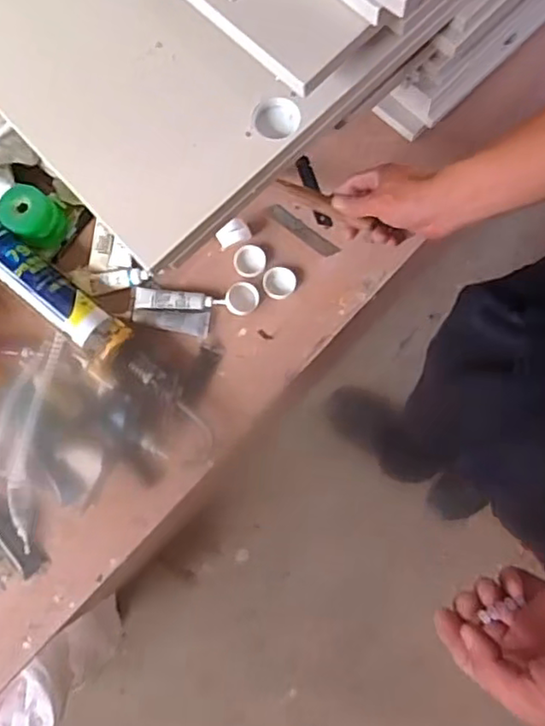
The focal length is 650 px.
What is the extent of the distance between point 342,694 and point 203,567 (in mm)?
387

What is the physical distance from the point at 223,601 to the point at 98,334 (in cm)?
98.8

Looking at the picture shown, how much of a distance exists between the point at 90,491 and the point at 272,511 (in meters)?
0.836

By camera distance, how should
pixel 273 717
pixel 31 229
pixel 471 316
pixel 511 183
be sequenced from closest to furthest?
pixel 511 183 → pixel 471 316 → pixel 31 229 → pixel 273 717

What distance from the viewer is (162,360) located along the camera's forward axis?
0.731 metres

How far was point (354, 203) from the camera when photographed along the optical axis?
65.0cm

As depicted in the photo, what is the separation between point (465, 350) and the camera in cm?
63.8

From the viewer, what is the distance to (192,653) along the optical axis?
153.4 centimetres

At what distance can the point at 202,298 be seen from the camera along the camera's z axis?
753 millimetres

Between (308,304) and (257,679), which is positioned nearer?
(308,304)

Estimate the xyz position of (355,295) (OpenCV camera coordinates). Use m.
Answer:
(0.096, -0.083, 0.738)

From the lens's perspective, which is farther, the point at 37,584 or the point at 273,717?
the point at 273,717

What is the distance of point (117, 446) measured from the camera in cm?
74.6

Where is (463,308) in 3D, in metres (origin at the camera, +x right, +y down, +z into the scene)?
(0.206, -0.065, 0.695)

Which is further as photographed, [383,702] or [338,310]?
[383,702]

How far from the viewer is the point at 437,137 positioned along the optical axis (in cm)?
75.1

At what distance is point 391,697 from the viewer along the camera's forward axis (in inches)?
59.53

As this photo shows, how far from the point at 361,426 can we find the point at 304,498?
0.217 m

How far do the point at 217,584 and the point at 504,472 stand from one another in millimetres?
1107

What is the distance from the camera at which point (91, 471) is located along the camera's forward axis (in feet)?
2.456

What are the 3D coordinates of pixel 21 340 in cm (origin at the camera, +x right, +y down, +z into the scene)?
(-28.9, -3.2, 75.1)

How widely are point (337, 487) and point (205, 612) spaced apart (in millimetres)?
398

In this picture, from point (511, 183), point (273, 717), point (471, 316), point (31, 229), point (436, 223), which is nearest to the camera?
point (511, 183)
